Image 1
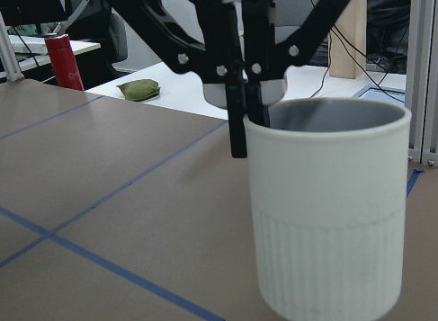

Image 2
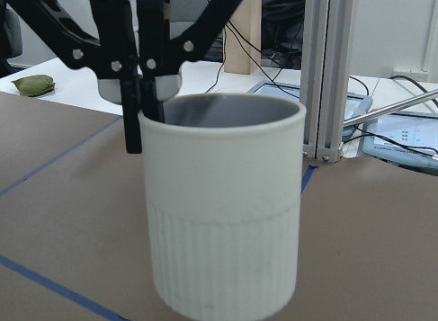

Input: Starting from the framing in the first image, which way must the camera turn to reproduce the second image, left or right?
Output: right
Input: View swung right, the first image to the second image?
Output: yes
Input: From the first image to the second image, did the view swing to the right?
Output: yes
